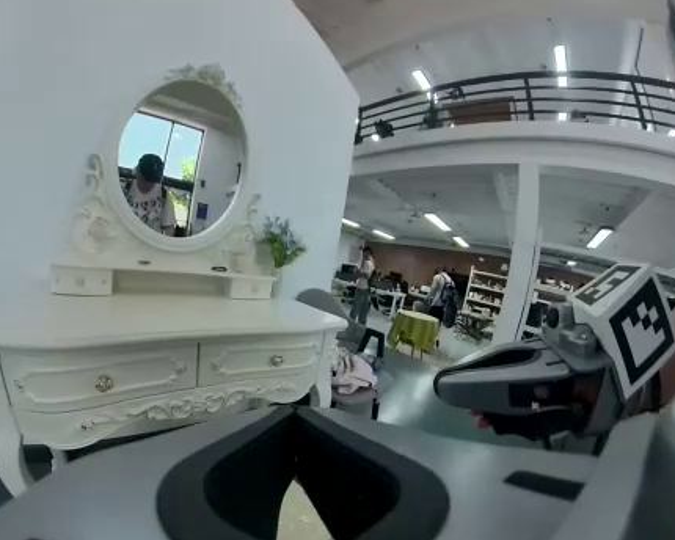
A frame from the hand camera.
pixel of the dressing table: <153, 360>
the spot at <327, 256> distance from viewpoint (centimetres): 136.2
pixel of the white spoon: No white spoon in this image
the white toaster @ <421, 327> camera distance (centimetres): No white toaster in view
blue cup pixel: Can't see any blue cup
